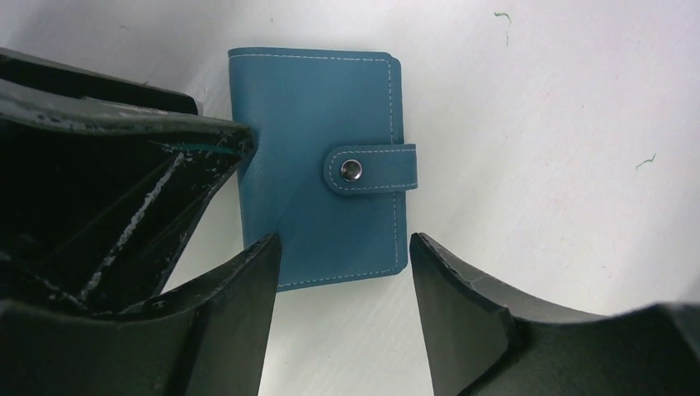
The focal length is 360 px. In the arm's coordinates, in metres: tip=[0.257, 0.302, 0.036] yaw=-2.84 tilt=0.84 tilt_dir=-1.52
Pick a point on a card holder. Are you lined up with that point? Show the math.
Card holder: at (317, 214)
Going straight down, the gripper lands at: (337, 234)
Offset right in the picture ≈ -0.010 m
Offset up in the picture ≈ 0.009 m
Picture right, in the arm's axes = (cos(yaw), sin(yaw)) = (cos(-2.84), sin(-2.84)) = (-0.955, -0.297)
Picture up, in the arm's axes = (-sin(yaw), cos(yaw)) = (0.297, -0.955)
Move = offset right × picture right + offset up × picture up = -0.010 × (-0.955, -0.297) + 0.009 × (0.297, -0.955) = (0.012, -0.006) m
Target = tip + move = (0.257, 0.302) + (0.012, -0.006) = (0.269, 0.296) m
Distance to move = √(0.012² + (-0.006)²) = 0.013 m
Lined up (within 0.02 m)? 0.013 < 0.02, so yes
